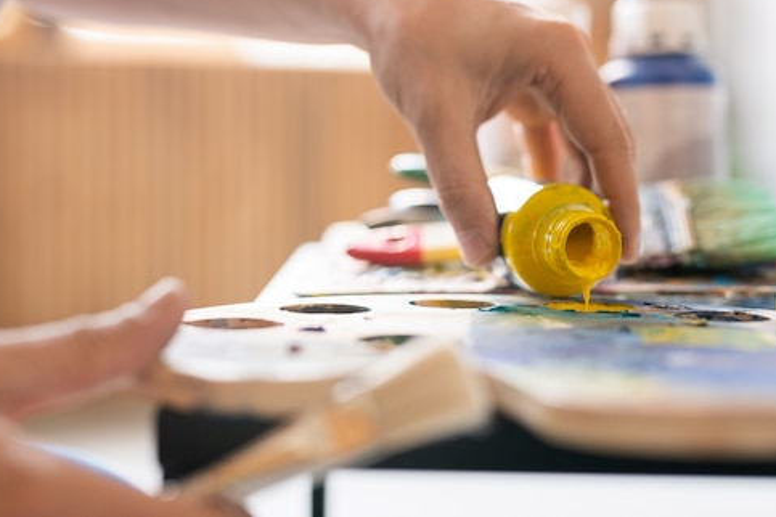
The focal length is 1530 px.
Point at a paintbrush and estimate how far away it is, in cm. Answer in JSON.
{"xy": [360, 421], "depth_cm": 51.9}
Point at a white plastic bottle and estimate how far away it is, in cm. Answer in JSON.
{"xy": [667, 87], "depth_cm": 91.7}
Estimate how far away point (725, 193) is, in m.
0.828
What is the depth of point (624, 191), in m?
0.768
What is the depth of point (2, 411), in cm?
52.5
